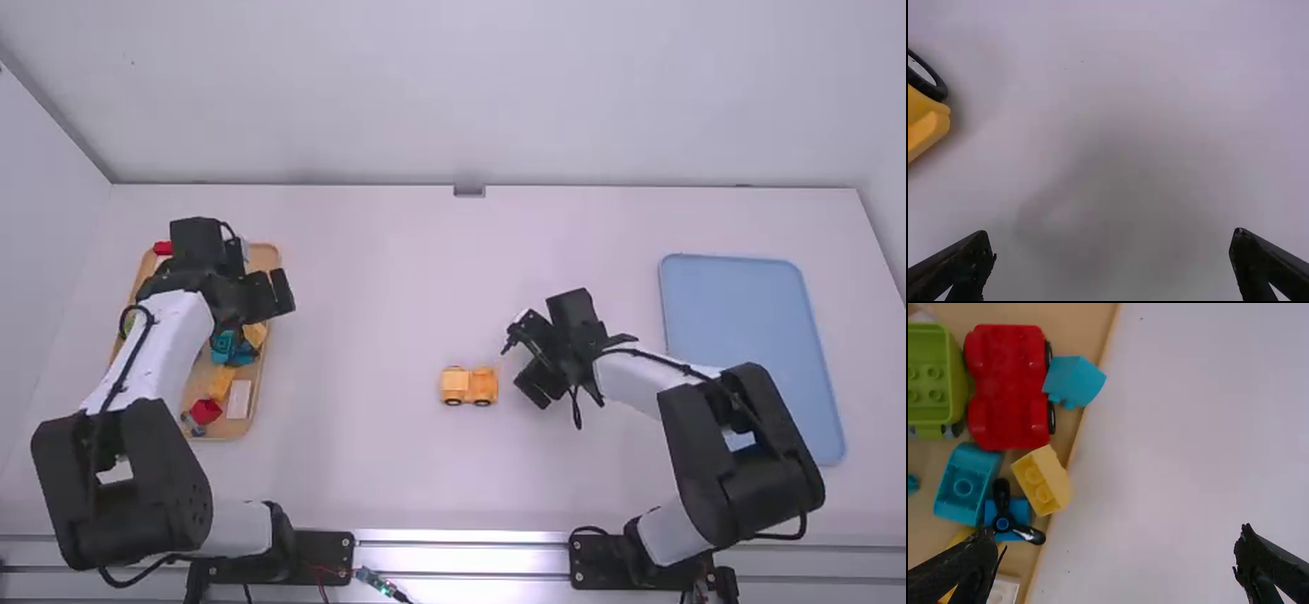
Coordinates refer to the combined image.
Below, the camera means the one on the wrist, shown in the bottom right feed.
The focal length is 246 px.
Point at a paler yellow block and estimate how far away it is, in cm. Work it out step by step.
Position in the image: (1042, 482)
Opposite edges: (1028, 452), (1060, 510)
Span in the image = sqrt((1060 - 1028)^2 + (510 - 452)^2) = 66 px
Physical span: about 4.7 cm
Depth = focal length * physical span / span in the image = 246 * 4.7 / 66 = 17.5 cm
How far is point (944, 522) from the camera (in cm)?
20.2
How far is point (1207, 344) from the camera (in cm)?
23.2
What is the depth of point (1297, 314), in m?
0.243
